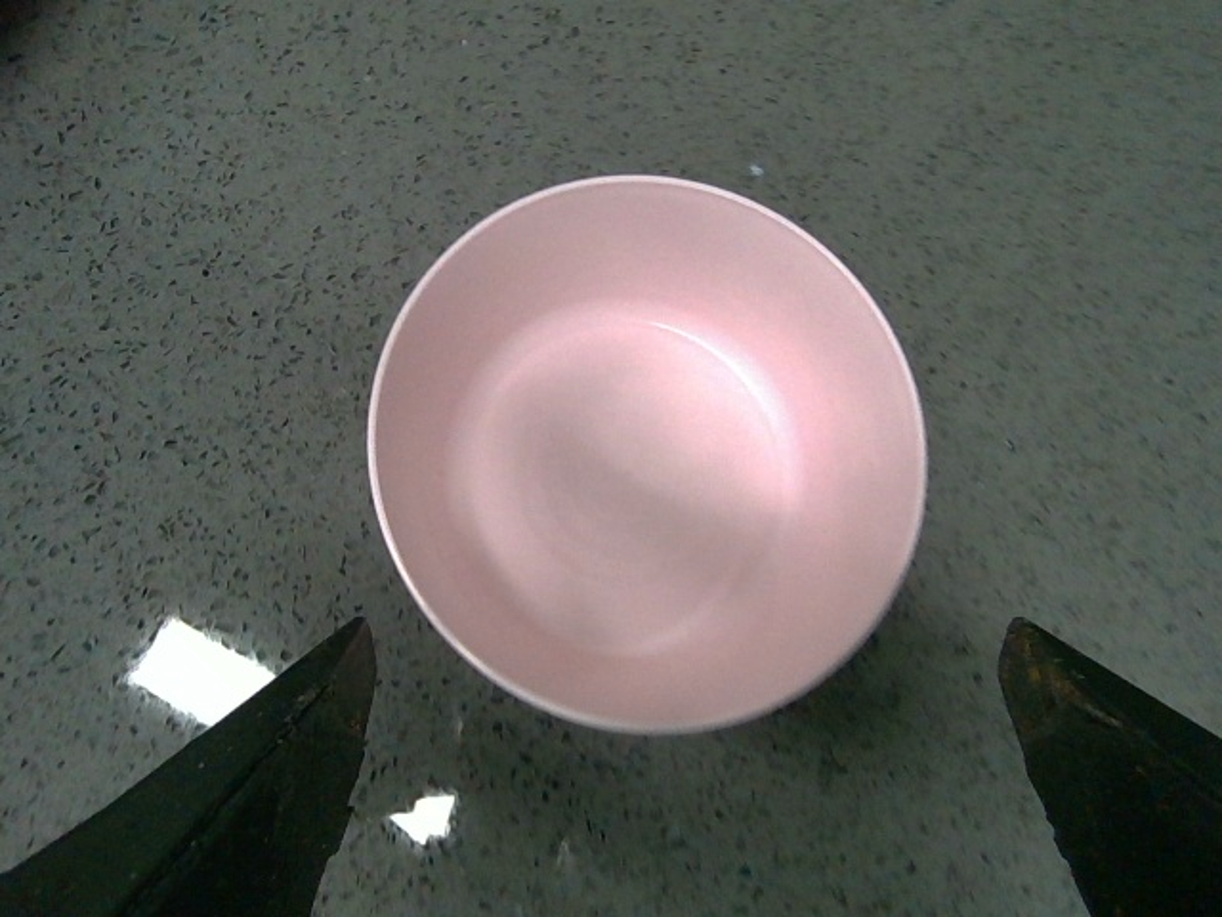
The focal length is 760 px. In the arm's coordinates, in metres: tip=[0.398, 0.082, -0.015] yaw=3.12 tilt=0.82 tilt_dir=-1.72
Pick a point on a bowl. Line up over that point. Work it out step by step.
Bowl: at (646, 434)
Where the gripper would land: (589, 663)
Error right in the image ~ 0.014 m
Error up in the image ~ 0.060 m
Image right, in the arm's axes = (cos(yaw), sin(yaw)) = (cos(3.12), sin(3.12)) = (-1.000, 0.022)
Image up, in the arm's axes = (-sin(yaw), cos(yaw)) = (-0.022, -1.000)
Move = error right * image right + error up * image up = 0.014 * (-1.000, 0.022) + 0.060 * (-0.022, -1.000) = (-0.015, -0.060) m
Goal = tip + move = (0.398, 0.082) + (-0.015, -0.060) = (0.383, 0.022) m
Length of the move = sqrt((-0.015)**2 + (-0.060)**2) = 0.062 m
Lined up to begin with (within 0.02 m)? 0.062 >= 0.02, so no
